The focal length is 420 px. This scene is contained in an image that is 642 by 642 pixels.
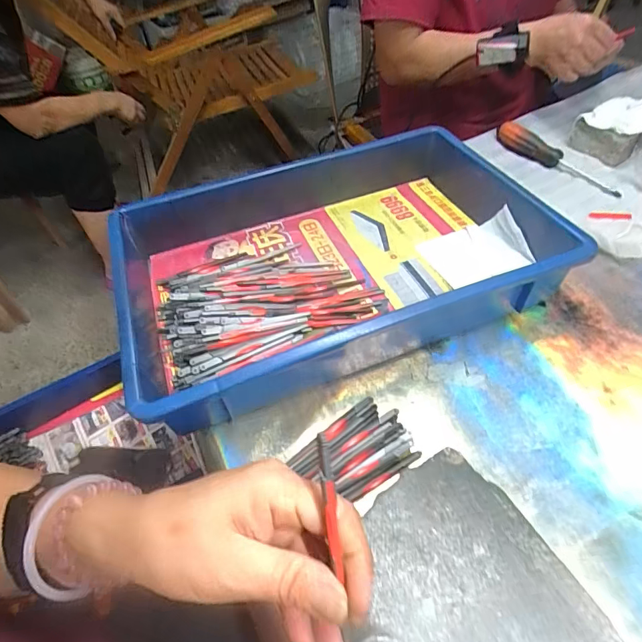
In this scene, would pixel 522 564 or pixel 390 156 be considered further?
pixel 390 156

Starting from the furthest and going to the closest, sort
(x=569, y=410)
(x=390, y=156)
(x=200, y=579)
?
(x=390, y=156) → (x=569, y=410) → (x=200, y=579)

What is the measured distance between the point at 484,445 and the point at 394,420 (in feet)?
0.248

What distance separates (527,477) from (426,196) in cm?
37.8

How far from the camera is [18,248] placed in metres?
1.483

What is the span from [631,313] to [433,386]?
8.79 inches

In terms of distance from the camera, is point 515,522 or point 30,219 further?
point 30,219

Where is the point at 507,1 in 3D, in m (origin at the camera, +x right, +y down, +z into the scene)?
(0.298, -0.512, 0.670)

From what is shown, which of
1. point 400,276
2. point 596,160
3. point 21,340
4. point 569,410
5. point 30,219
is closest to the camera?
point 569,410

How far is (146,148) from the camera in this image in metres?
1.772

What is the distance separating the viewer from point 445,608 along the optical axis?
0.749 ft

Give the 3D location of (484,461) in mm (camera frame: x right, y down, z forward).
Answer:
(131, 113, 336)

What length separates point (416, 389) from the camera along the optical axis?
38.2 centimetres

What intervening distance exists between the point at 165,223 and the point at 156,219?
11 millimetres

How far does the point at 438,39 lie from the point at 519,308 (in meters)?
0.470

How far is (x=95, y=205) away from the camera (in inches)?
43.57

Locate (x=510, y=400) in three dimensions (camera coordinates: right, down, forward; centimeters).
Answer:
(16.6, 7.0, 36.8)

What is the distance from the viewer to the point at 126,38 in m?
1.490

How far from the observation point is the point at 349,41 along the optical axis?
204.0 centimetres

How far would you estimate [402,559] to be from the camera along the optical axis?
0.807ft

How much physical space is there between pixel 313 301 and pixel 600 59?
1.886 feet

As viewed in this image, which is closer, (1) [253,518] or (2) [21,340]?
(1) [253,518]

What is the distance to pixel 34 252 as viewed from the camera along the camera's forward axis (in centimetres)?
149.1
